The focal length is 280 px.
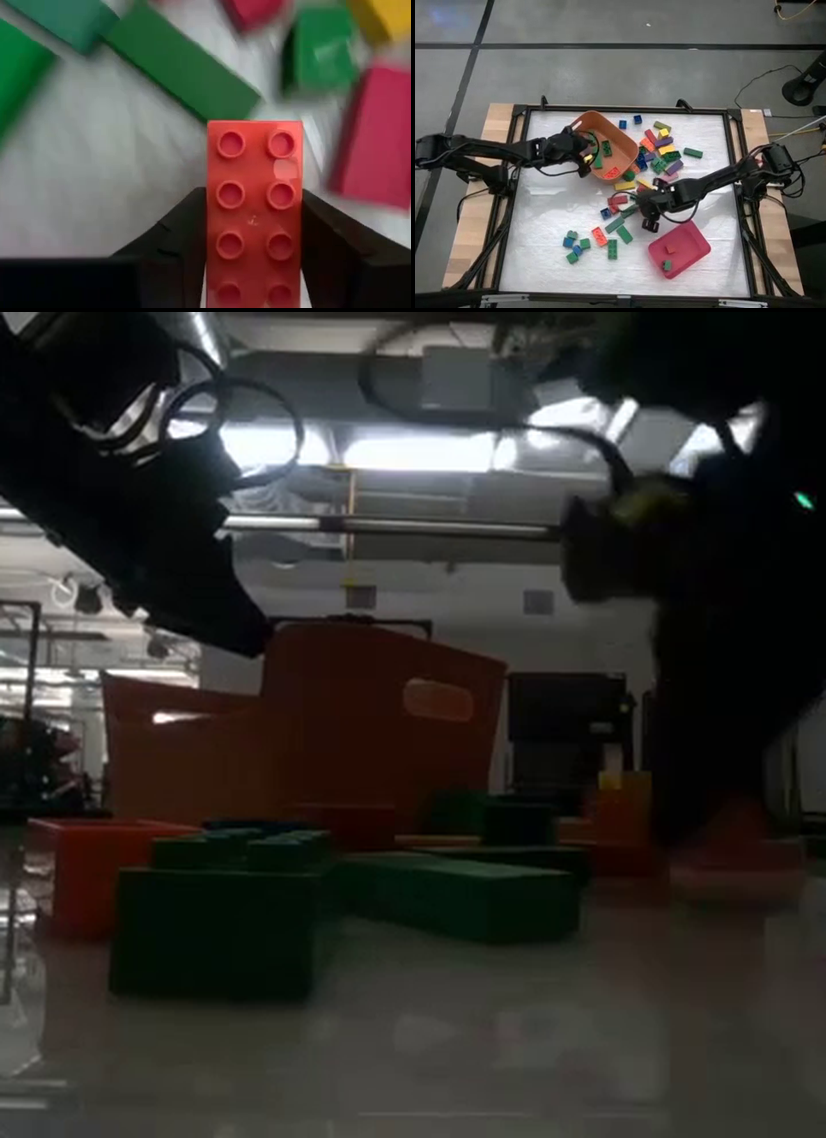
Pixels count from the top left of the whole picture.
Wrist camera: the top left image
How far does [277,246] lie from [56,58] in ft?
0.424

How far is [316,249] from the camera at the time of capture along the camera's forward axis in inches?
3.12

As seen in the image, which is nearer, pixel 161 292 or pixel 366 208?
pixel 161 292

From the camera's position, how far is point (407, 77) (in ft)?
0.366

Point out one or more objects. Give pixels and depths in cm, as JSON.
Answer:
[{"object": "long red brick", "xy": [254, 213], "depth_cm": 8.7}]

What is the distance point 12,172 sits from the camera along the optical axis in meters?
0.140

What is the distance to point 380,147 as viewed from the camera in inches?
4.36

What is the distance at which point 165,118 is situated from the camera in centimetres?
13.5

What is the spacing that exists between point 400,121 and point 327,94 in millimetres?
32

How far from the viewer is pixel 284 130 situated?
85 millimetres

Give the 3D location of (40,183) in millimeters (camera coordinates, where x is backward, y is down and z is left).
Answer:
(-138, 14, 79)

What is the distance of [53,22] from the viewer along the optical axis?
12.8 centimetres

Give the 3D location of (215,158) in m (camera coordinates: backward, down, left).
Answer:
(-0.090, 0.002, -0.003)

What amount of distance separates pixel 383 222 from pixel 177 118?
10.7 centimetres

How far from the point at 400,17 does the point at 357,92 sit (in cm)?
3.5

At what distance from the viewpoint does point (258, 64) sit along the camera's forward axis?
0.132 metres

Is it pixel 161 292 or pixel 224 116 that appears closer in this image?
pixel 161 292

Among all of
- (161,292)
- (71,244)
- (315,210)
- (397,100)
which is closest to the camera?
(161,292)
